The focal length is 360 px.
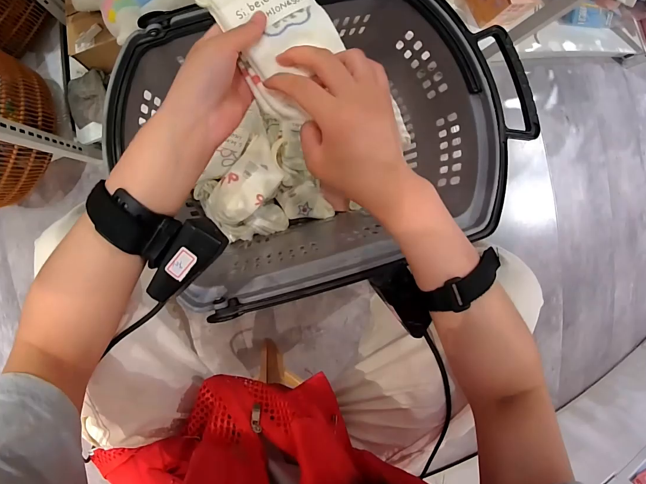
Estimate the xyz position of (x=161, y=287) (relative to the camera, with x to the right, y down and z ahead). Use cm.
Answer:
(-11.6, 3.5, 24.3)

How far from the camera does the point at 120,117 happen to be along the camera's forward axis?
35.9 cm

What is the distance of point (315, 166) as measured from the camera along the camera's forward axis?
0.263 m

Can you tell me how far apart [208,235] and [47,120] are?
0.509 meters

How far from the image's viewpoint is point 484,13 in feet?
2.113

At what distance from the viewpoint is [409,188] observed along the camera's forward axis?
0.261 m

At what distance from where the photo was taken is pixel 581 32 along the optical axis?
71.8cm

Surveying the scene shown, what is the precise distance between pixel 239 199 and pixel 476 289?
41.8 cm

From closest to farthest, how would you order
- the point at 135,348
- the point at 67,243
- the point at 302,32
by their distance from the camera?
the point at 67,243
the point at 302,32
the point at 135,348

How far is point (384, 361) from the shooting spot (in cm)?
40.0

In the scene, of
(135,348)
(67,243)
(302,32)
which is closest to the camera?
(67,243)

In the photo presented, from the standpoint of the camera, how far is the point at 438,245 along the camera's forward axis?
265 mm

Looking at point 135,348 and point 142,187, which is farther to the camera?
point 135,348

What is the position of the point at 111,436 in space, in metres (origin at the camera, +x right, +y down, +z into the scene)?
(-0.222, 0.223, 0.305)

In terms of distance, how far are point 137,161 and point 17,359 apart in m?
0.178

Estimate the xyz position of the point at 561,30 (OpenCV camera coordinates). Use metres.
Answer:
(0.687, -0.554, 0.714)

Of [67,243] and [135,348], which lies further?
[135,348]

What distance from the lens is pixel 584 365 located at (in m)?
0.954

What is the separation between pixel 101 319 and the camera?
22.7cm

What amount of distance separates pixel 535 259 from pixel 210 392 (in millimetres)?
913

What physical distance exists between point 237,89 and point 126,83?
20.1 centimetres

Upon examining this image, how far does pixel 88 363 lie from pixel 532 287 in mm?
419

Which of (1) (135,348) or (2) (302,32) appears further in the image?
(1) (135,348)
